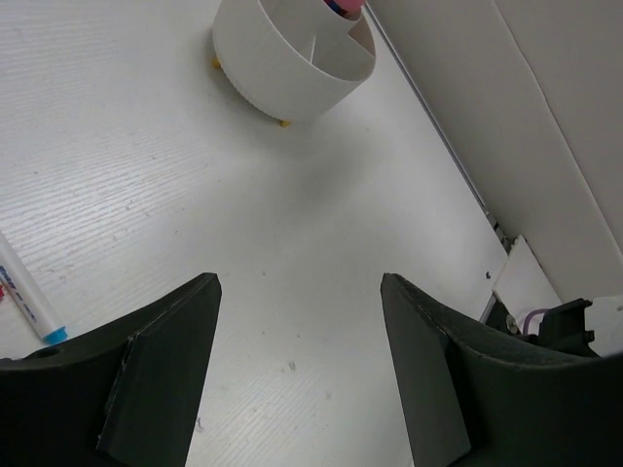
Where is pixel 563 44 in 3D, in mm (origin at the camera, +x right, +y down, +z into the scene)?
(359, -281, 544)

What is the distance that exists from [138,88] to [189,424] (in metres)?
0.29

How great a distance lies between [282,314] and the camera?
1.101ft

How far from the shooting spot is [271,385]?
12.10 inches

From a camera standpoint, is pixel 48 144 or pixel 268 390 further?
pixel 268 390

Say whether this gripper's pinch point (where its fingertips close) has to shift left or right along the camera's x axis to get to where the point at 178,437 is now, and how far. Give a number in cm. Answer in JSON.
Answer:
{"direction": "left", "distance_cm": 3.2}

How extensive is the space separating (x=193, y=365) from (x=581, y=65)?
66.5cm

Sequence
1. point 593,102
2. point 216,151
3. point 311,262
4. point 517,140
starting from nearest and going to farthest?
point 216,151 → point 311,262 → point 593,102 → point 517,140

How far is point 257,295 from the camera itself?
32.5 cm

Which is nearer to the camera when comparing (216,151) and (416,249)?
(216,151)

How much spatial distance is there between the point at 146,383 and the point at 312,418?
0.27 metres

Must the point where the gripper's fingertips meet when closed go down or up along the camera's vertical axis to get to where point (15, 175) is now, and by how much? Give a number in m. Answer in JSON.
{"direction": "up", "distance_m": 0.057}

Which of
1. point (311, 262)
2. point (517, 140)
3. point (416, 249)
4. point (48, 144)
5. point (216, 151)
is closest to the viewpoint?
point (48, 144)

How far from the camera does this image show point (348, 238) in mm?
418

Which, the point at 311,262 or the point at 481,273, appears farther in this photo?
the point at 481,273

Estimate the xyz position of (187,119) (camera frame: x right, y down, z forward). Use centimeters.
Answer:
(-11.2, -10.6, 33.6)

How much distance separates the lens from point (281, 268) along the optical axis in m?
0.35

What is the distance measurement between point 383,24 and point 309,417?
2.139 ft

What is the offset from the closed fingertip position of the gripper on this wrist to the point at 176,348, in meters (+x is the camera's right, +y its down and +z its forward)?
(-0.032, 0.014, -0.047)

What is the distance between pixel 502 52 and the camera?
1.936 ft

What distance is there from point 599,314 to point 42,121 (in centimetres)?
53.0

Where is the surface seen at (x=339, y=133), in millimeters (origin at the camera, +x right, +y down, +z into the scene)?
(30, -128, 465)

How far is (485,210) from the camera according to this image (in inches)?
26.89

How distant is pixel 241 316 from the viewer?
311 mm

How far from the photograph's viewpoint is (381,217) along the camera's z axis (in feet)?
1.53

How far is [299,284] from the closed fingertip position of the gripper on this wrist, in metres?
0.21

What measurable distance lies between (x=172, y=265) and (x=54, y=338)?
3.50 inches
